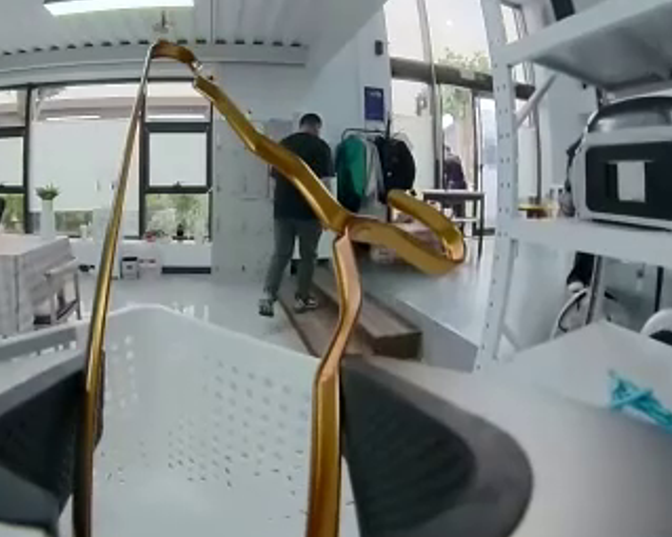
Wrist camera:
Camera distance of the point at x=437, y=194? 11.6 ft
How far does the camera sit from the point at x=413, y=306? 7.6 ft
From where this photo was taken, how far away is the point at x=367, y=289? 9.1 ft
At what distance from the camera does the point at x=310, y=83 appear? 11.1 ft
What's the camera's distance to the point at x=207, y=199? 11.8 ft
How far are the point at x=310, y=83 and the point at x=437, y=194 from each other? 6.3 ft
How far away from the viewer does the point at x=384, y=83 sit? 12.0 ft
